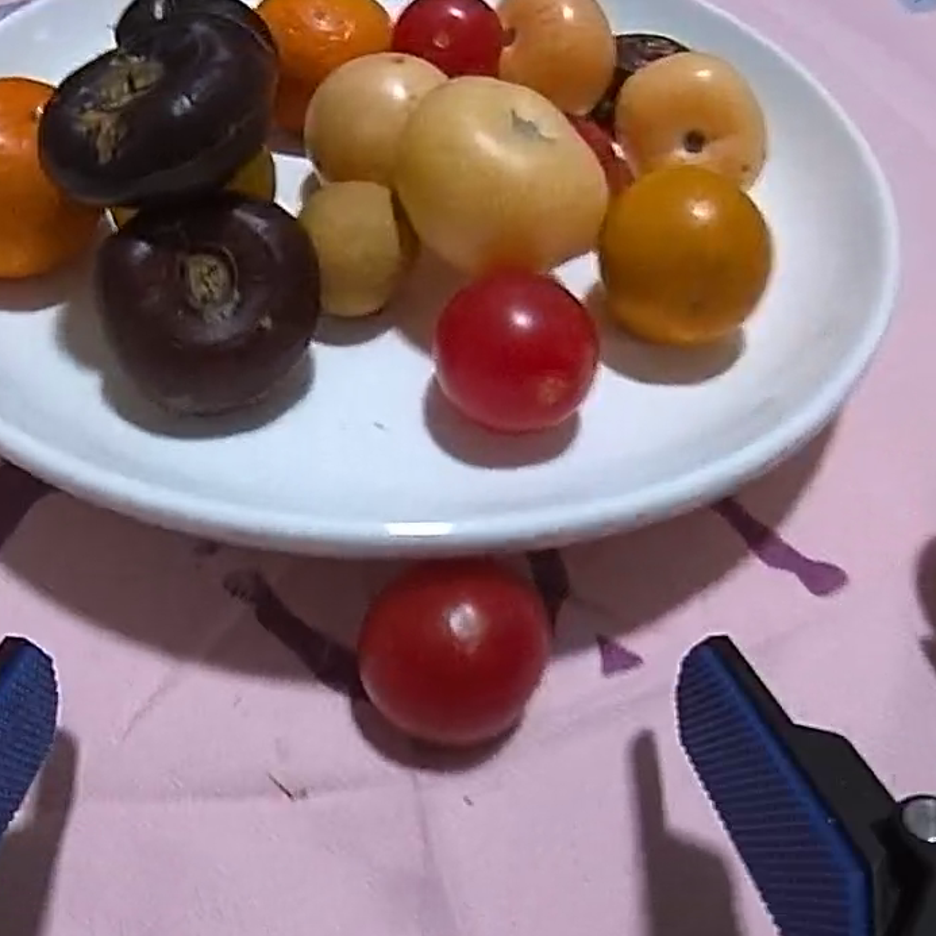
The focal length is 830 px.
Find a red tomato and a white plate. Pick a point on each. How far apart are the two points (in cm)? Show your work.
Red tomato: at (455, 642), depth: about 11.4 cm
White plate: at (350, 465), depth: about 15.4 cm
Offset in the image plane: about 2.8 cm
Depth offset = 15.4 - 11.4 = 4.0 cm
Straight-line distance = sqrt(offset in the image plane^2 + depth offset^2) = sqrt(2.8^2 + 4.0^2) = 4.9 cm
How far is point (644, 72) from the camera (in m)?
0.187
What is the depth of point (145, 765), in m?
0.128
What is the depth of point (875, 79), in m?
0.280
